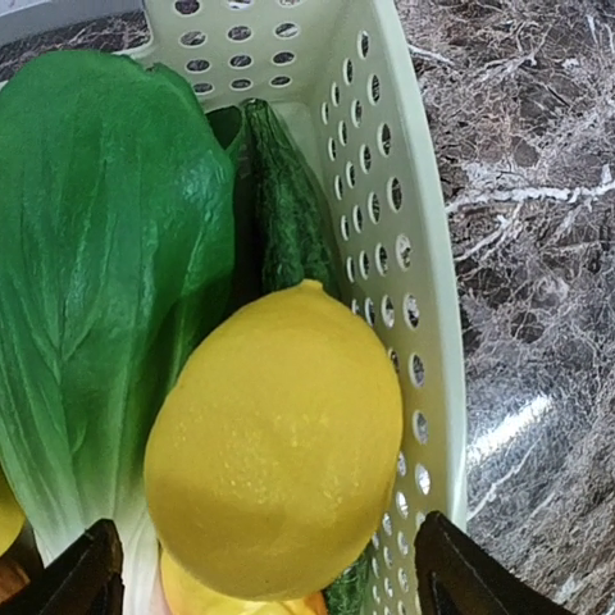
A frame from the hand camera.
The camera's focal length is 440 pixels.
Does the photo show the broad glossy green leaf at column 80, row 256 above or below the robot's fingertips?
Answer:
above
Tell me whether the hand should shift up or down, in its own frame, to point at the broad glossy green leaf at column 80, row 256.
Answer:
up
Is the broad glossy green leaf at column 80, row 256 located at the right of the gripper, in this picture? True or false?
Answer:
false
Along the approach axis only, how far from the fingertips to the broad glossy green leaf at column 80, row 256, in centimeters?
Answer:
3.3 centimeters
